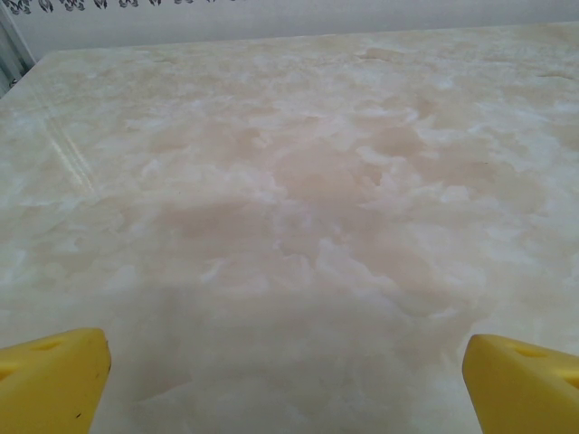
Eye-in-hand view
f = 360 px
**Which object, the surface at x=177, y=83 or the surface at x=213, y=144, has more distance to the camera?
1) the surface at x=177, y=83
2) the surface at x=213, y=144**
1)

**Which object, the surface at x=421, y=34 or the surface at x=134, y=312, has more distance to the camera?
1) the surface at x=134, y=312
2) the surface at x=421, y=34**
2)

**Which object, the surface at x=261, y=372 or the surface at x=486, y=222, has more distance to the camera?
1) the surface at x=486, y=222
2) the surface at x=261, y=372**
1)

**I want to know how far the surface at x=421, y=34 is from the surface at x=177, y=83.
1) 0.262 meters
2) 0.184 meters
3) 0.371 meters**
1)

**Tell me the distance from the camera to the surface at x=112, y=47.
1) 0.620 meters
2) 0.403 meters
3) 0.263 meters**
2)

